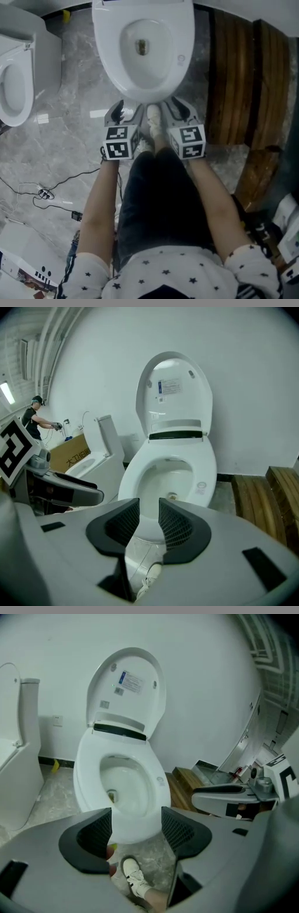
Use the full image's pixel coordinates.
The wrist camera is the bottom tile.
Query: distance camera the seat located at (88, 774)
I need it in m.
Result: 0.226 m
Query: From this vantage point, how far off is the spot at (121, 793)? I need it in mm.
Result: 513 mm
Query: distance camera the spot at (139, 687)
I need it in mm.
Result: 426 mm
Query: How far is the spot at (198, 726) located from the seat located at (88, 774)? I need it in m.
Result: 1.051 m
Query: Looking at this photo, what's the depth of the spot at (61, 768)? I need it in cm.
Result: 58.5 cm
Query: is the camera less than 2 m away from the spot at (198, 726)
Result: yep
